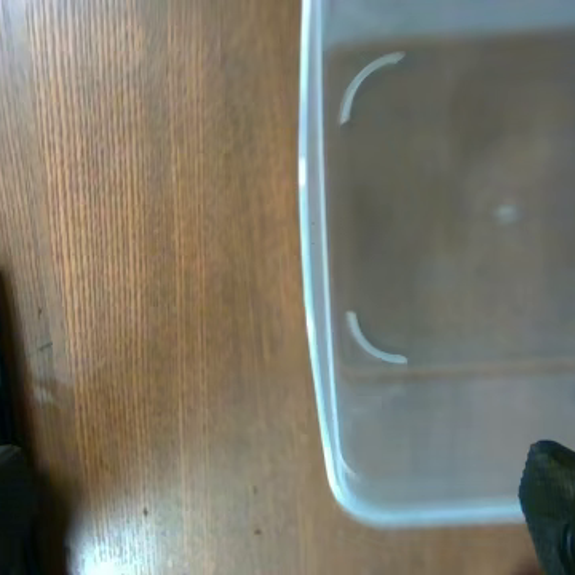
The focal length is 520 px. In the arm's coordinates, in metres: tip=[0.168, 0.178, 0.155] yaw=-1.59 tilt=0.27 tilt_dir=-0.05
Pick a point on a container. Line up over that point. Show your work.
Container: pixel (543, 166)
Spot straight below the gripper: (277, 295)
Error right in the picture ~ 0.127 m
Error up in the picture ~ 0.064 m
Picture right, in the arm's axes = (cos(yaw), sin(yaw)) = (cos(-1.59), sin(-1.59)) = (-0.019, -1.000)
Picture up, in the arm's axes = (-sin(yaw), cos(yaw)) = (1.000, -0.019)
Move = error right * picture right + error up * picture up = 0.127 * (-0.019, -1.000) + 0.064 * (1.000, -0.019) = (0.062, -0.128) m
Goal = tip + move = (0.168, 0.178) + (0.062, -0.128) = (0.230, 0.050) m
Distance to move = sqrt(0.062**2 + (-0.128)**2) = 0.142 m
Lined up to begin with (within 0.02 m)? 0.142 >= 0.02, so no
